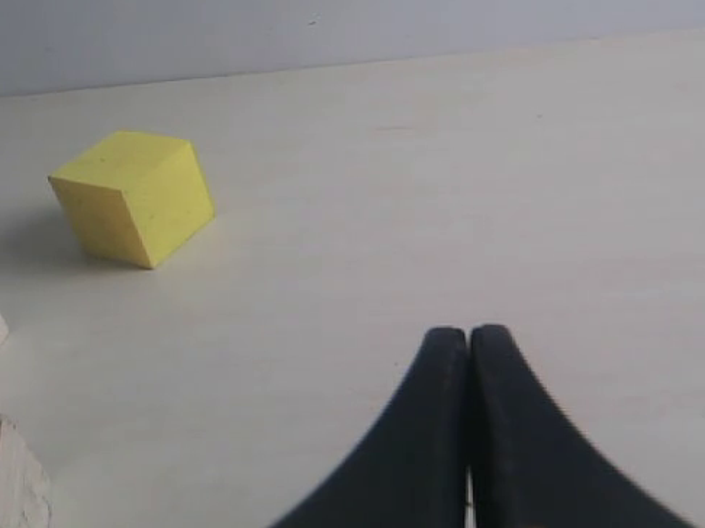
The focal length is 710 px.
If the camera may only move in a straight line, which of the smallest bare wood cube at (23, 512) or the yellow cube at (134, 195) is the shorter trip to bump?
the smallest bare wood cube
To move the smallest bare wood cube at (23, 512) farther from the frame's centre, would a right or left pan of the camera help?
right
